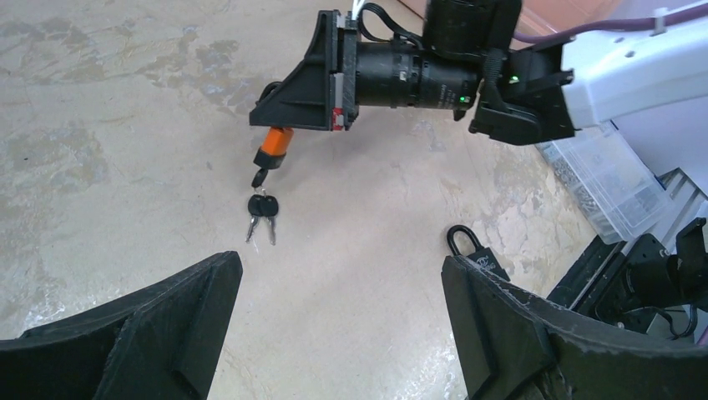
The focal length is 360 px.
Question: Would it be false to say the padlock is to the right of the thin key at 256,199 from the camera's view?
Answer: No.

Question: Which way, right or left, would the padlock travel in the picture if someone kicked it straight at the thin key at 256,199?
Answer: Left.

